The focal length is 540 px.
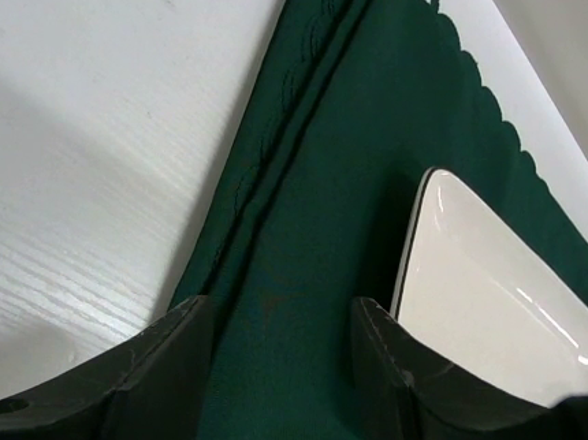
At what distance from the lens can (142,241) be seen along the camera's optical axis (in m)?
0.203

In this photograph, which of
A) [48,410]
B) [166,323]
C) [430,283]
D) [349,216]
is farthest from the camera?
[430,283]

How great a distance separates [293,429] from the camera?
22.6 centimetres

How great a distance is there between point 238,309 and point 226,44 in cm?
12.5

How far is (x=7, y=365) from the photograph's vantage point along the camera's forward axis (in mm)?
163

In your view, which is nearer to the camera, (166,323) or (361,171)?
(166,323)

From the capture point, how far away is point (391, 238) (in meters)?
0.307

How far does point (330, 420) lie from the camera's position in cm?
24.3

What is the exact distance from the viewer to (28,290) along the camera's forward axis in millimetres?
172

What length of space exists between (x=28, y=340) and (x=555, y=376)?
37.1 centimetres

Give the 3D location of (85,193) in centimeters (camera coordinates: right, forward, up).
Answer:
(-7.4, 19.2, 0.9)

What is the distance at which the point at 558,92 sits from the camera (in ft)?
1.925

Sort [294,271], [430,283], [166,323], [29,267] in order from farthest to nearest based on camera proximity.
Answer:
[430,283], [294,271], [29,267], [166,323]

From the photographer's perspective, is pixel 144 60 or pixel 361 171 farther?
pixel 361 171

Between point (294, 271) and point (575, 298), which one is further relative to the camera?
point (575, 298)

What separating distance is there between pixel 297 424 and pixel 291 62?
0.175 meters

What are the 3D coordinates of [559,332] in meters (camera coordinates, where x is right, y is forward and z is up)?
(0.206, 0.402, -0.087)

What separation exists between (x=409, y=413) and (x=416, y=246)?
0.218 meters

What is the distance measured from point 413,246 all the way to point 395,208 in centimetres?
4.0

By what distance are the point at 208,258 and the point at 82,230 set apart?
0.049 m

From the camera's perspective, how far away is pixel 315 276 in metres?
0.253

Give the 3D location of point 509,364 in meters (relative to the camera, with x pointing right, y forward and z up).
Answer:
(0.148, 0.358, -0.099)

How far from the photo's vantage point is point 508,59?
502 millimetres
